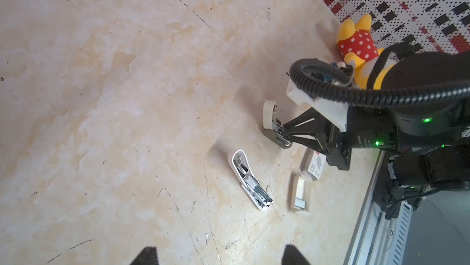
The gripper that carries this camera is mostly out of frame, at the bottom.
Question: how far forward along the gripper's pointing direction is the staples relative to the finger tips
Use a full sentence.
Answer: Along where the gripper points, the separation between its tips and the staples is 22.7 centimetres.

Question: L/R offset to the white stapler from the tips? Use a full sentence.
Answer: The lateral move that lines the hand up with the white stapler is 5.5 centimetres right.

Question: Along the tool's pointing axis, how far past the tip is the printed box sleeve? Use a full sentence.
Answer: For the fingertips to be even with the printed box sleeve, the arm must advance 27.1 centimetres.

Question: How far does the hand need to go straight ahead to be even with the white stapler? Use a full sentence.
Answer: The fingertips would come level with the white stapler after a forward move of 21.6 centimetres.

Question: How much left-right adjustment before the fingers are lined up with the staples? Use a full sentence.
Answer: The side-to-side move that centers the gripper on the staples is 15.0 centimetres right.

Question: Say whether the printed box sleeve is left of the gripper. (Y/N)
Answer: N

